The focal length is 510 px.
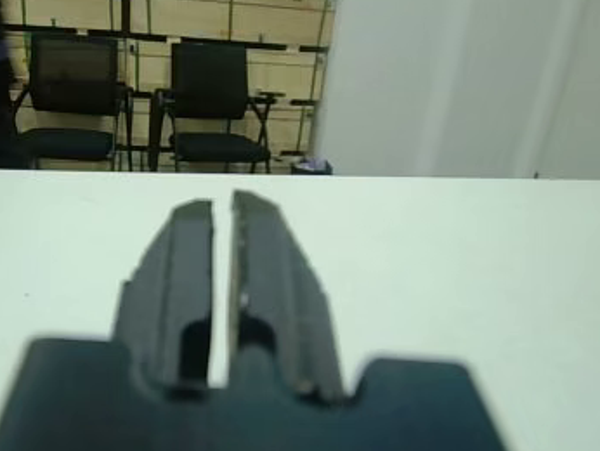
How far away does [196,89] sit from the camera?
7.505 ft

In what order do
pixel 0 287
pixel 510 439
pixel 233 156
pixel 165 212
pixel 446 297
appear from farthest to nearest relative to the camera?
pixel 233 156 → pixel 165 212 → pixel 446 297 → pixel 0 287 → pixel 510 439

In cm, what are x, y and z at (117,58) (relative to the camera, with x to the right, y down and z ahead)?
(-80.8, -74.6, 221.7)

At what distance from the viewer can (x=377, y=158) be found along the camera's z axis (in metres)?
2.66

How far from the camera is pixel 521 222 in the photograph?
0.58 meters

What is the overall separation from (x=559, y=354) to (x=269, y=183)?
36.5 cm

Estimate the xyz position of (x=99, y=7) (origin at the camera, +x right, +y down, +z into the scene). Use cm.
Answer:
(-92.8, -101.6, 232.5)

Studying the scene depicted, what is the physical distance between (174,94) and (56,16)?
692 millimetres

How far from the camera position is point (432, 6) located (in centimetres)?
245.6

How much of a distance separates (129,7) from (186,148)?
743 millimetres

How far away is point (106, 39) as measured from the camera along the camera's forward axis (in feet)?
7.21

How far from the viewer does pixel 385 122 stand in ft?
8.55

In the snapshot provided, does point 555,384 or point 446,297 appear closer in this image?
point 555,384

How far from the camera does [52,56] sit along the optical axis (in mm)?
2097

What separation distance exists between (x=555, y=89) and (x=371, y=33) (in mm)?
928

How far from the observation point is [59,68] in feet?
6.93

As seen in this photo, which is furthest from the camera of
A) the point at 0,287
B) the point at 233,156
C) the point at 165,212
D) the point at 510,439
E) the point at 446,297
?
the point at 233,156

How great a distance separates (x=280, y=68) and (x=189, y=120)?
1.707 feet

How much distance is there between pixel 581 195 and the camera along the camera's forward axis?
0.71 meters

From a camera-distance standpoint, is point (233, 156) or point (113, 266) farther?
point (233, 156)

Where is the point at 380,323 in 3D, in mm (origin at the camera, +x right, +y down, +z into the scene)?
(53, 66, 350)

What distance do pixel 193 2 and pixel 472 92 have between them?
4.536ft

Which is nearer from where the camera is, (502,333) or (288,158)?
(502,333)
